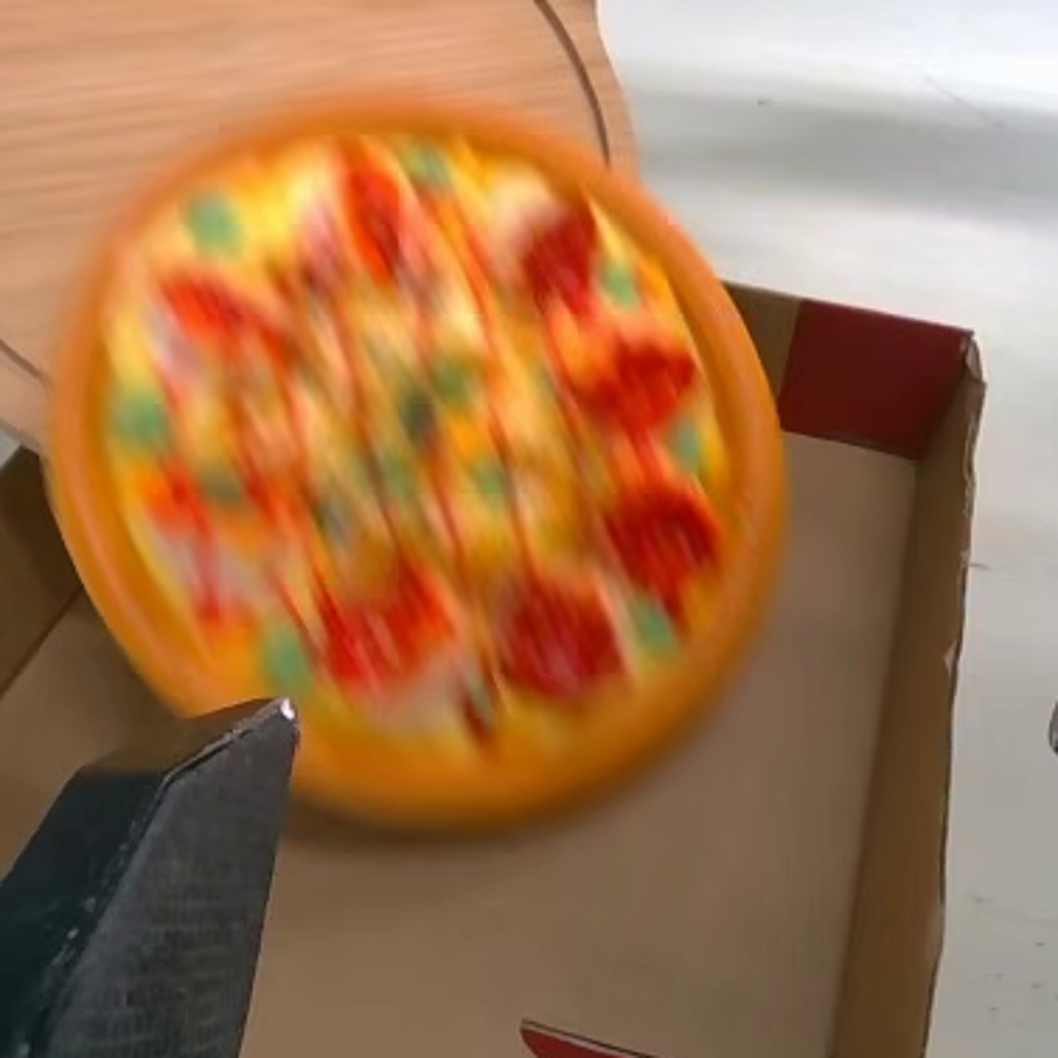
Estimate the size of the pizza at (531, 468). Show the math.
Actual size ≈ 15.2 cm
Endpoints: (83, 389), (774, 512)
Apparent size = √((774 - 83)² + (512 - 389)²) = 702 px
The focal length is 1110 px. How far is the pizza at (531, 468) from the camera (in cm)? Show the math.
Depth = focal length × actual size / apparent size = 1110 × 15.2 / 702 = 24.0 cm
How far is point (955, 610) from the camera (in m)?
0.24
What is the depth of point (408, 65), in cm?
28.8
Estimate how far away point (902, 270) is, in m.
0.40
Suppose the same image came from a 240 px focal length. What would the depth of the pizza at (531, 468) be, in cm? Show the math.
Depth = focal length × actual size / apparent size = 240 × 15.2 / 702 = 5.2 cm
